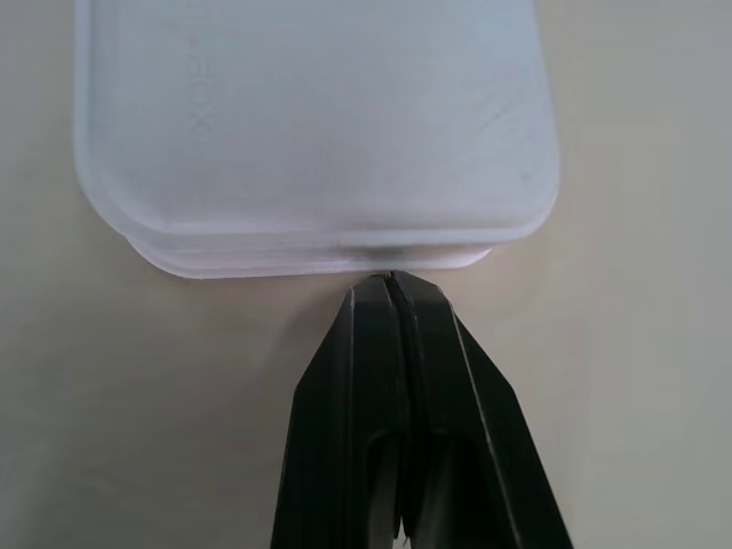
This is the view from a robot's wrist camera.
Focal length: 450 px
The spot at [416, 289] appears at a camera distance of 8 cm.
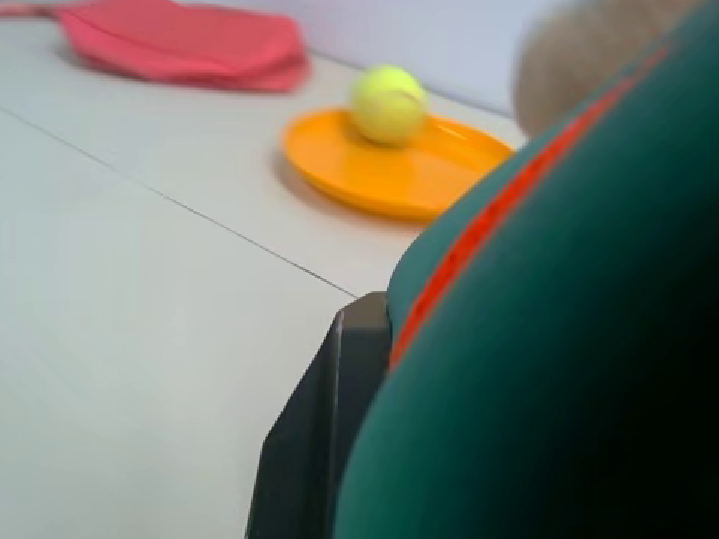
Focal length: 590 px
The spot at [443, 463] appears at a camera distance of 6 cm.
